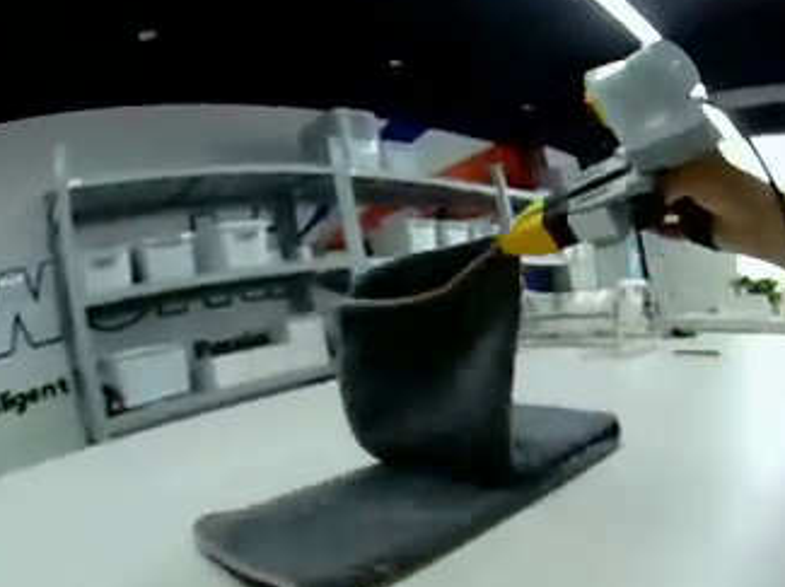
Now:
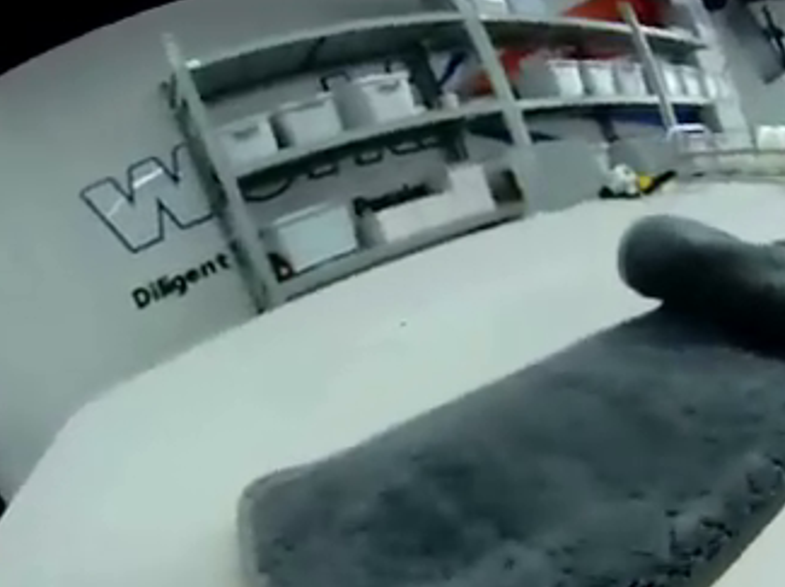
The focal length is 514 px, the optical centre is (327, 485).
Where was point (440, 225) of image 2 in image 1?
[272, 376]
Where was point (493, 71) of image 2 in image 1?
[350, 228]
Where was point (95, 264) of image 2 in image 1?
out of view
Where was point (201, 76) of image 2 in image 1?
[78, 196]
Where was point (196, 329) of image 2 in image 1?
[26, 452]
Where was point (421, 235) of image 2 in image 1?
[252, 384]
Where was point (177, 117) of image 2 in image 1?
[50, 231]
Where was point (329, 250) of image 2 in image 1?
[162, 389]
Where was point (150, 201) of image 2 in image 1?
[9, 312]
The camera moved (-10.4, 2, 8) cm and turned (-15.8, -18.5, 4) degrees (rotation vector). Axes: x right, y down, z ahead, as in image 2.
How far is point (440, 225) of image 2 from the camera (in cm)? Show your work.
Match in image 1: (272, 376)
Lens distortion: too large to triangulate
Depth by eye ~ 226.8 cm
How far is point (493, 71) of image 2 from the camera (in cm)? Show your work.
Match in image 1: (350, 228)
Lens distortion: too large to triangulate
Depth by eye ~ 183.8 cm
